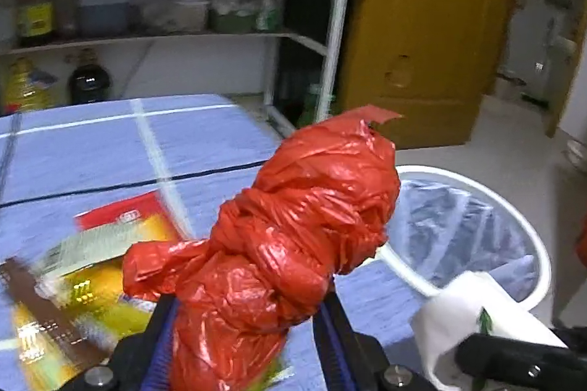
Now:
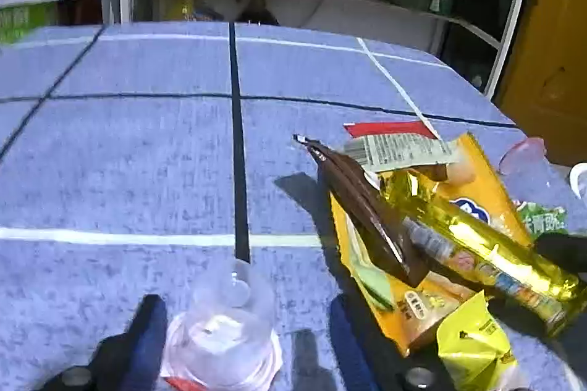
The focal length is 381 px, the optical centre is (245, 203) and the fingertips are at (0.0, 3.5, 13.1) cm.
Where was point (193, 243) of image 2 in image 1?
out of view
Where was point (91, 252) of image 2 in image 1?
out of view
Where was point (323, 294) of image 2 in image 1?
[19, 387]
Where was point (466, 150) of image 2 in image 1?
[153, 231]
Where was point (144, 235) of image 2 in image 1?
out of view
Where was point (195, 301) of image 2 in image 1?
out of view
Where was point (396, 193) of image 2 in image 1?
[67, 296]
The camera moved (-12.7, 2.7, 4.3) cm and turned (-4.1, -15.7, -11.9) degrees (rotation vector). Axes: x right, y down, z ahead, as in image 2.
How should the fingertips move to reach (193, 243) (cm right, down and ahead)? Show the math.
Same point in image 1: out of view, so can't triangulate
Estimated depth ≈ 17.9 cm
Right of the camera = (x - centre x) * depth / focal length = (193 - 245) * 17.9 / 381 = -2.4 cm
Down from the camera = (y - centre y) * depth / focal length = (243 - 203) * 17.9 / 381 = 1.9 cm
From the fingertips = (right, down, depth) - fingertips = (-2.4, 1.9, 17.9) - (0.0, 3.5, 13.1) = (-2.4, -1.6, 4.8) cm
Between the fingers? no
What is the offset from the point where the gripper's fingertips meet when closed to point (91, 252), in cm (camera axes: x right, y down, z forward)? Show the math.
Same point in image 1: out of view, so can't triangulate
Estimated depth ≈ 16.7 cm
Right of the camera ≈ -7.2 cm
Down from the camera ≈ 2.3 cm
From the fingertips = (right, down, depth) - fingertips = (-7.2, 2.3, 16.7) - (0.0, 3.5, 13.1) = (-7.2, -1.2, 3.6) cm
Between the fingers? no
